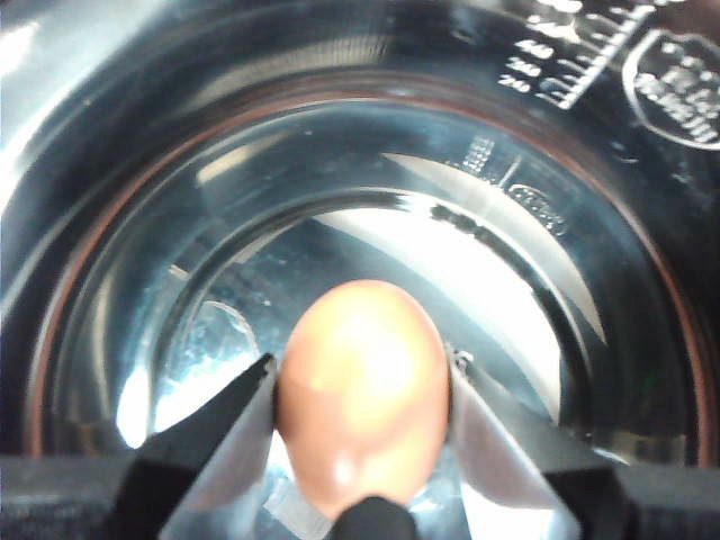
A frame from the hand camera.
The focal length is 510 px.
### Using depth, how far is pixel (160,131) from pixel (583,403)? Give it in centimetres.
14.5 centimetres

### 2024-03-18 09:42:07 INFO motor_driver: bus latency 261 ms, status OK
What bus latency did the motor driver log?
261 ms

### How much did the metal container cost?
The photo doesn't show a price, so I can't tell what it cost.

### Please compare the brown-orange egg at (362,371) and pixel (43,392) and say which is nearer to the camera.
the brown-orange egg at (362,371)

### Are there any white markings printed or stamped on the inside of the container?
Yes, there are white scale lines and characters on its inner wall.

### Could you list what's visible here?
I can see an egg, the jaws of a gripper, and a shiny metal pot with white measuring marks on its inside wall.

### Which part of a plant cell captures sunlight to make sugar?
The chloroplast

